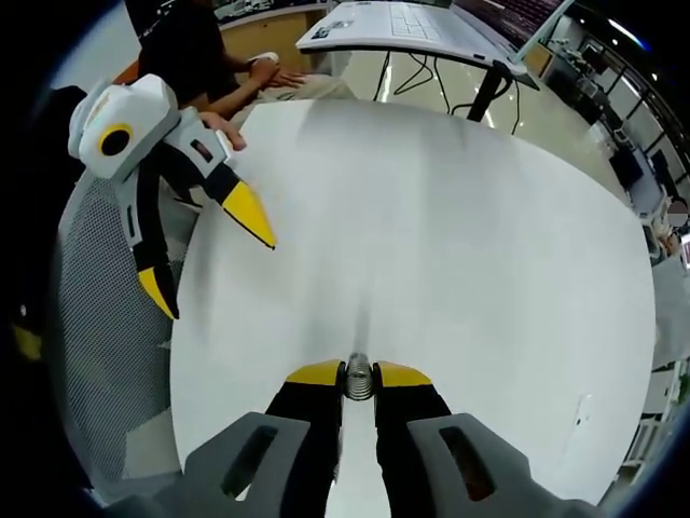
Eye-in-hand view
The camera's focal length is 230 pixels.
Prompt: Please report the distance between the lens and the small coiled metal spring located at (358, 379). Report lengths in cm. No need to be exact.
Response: 10 cm.

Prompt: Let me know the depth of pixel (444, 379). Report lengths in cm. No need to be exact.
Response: 19 cm.

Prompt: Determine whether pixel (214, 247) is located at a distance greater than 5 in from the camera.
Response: Yes.

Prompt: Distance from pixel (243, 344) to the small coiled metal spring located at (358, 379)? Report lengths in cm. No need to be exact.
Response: 15 cm.

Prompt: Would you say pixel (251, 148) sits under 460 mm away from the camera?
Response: Yes.

